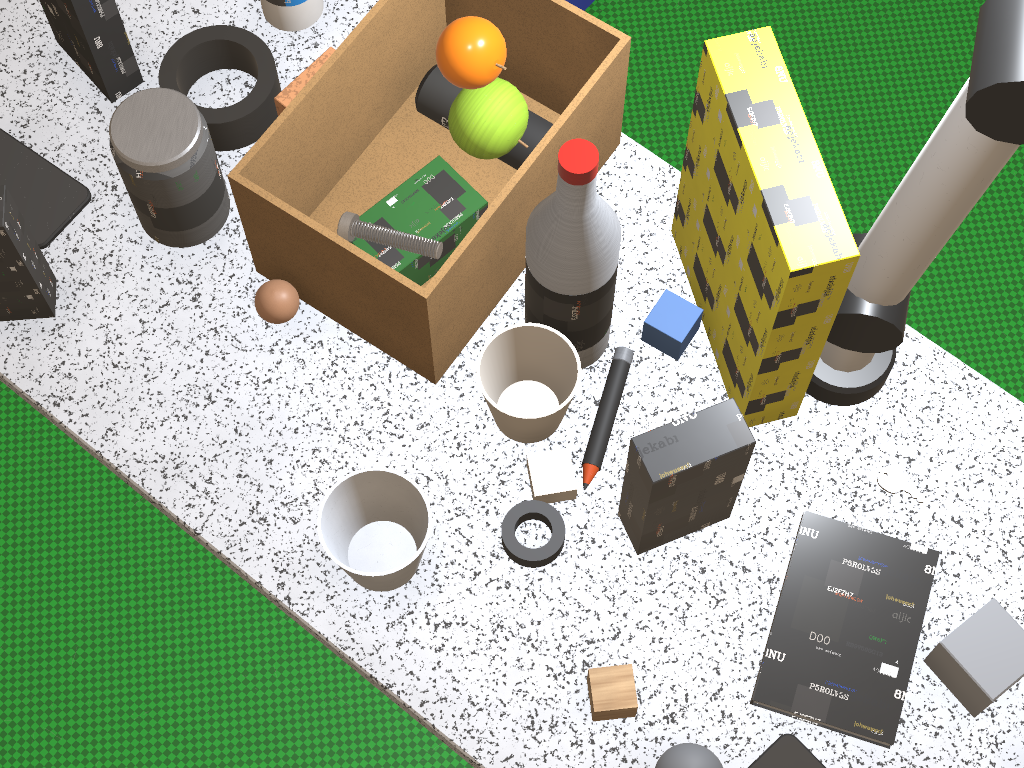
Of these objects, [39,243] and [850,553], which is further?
[39,243]

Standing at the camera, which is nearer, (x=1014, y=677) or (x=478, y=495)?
(x=1014, y=677)

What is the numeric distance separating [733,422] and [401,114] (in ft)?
1.655

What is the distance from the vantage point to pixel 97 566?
7.846ft

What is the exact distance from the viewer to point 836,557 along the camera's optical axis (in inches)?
55.40

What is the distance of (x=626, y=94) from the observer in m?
2.707

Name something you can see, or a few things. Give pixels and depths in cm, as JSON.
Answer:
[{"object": "book", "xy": [846, 629], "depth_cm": 138.2}, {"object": "box", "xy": [759, 227], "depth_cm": 125.0}]

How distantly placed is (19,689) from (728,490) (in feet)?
4.350

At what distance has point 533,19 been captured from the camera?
1.489 metres

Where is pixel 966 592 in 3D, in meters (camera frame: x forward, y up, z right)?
(1.411, -0.175, 0.381)

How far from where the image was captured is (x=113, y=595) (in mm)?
2374

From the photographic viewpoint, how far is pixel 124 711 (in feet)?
7.573

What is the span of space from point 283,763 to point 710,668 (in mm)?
1049

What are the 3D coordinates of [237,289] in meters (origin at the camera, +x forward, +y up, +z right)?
(1.526, 0.086, -0.249)

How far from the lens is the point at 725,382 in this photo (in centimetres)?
147.9

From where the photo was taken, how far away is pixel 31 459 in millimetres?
2457

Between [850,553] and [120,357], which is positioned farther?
[120,357]

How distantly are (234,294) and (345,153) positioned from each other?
0.541ft
